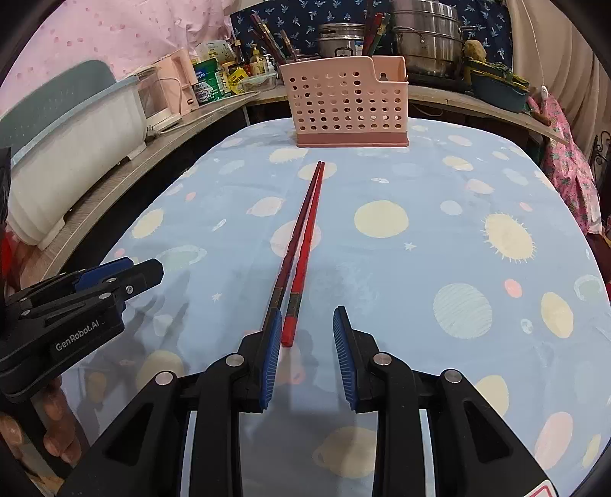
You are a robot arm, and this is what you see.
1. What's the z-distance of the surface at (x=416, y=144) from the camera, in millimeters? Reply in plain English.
319 mm from the camera.
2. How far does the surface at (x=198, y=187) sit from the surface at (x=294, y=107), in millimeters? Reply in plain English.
It comes to 196 mm.
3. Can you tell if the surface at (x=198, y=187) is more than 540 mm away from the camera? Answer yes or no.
no
